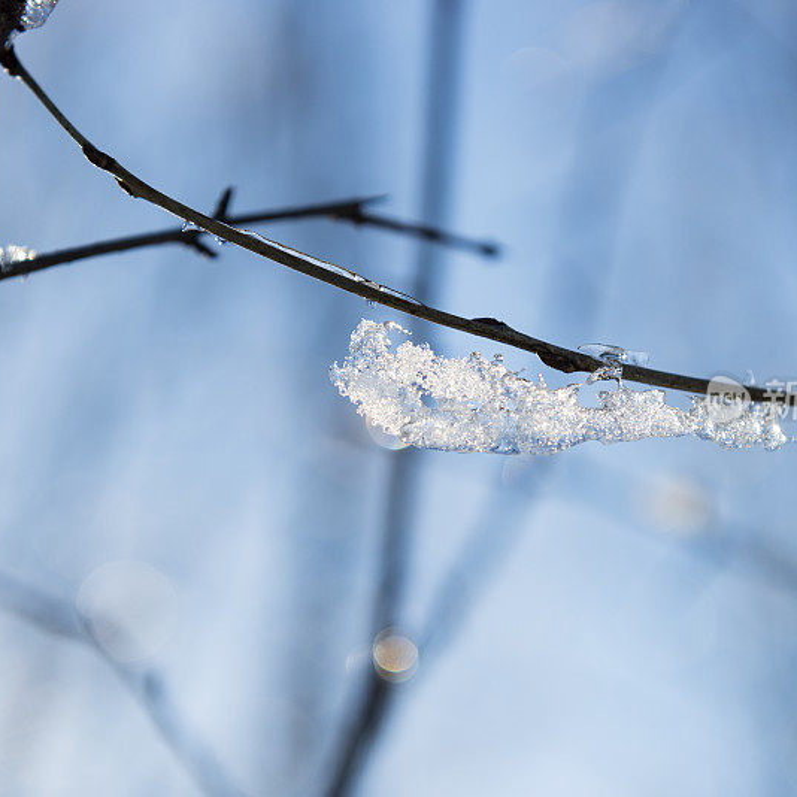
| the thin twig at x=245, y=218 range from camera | 15.0cm |
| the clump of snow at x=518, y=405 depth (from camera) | 14.4cm |
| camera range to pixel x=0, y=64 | 13.2cm |
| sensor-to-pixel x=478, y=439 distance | 14.4cm |
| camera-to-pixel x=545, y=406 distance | 14.3cm |
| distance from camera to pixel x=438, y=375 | 14.7cm |
